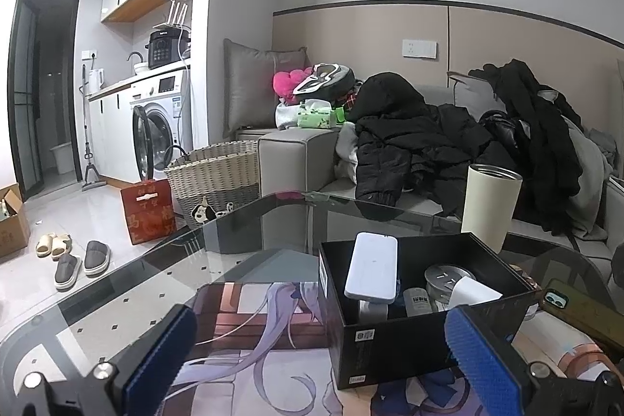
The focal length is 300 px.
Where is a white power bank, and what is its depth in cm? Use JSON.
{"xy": [371, 265], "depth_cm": 24.6}
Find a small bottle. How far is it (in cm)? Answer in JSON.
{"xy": [418, 303], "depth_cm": 26.8}
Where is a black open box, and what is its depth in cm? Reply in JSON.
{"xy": [400, 348], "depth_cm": 19.7}
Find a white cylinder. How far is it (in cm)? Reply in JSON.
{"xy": [471, 291], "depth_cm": 23.2}
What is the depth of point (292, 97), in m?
1.283
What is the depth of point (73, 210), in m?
1.678
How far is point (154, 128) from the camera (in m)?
1.401
